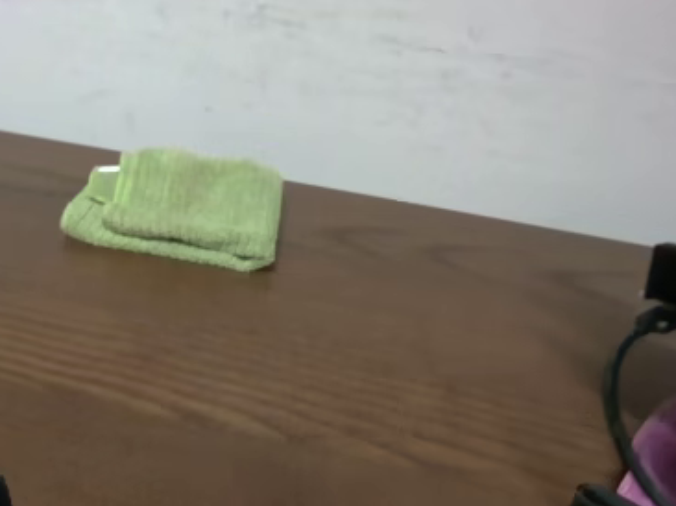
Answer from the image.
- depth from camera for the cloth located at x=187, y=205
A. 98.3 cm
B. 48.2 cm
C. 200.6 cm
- B.
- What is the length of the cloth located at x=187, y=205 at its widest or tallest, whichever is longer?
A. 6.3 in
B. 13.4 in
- A.
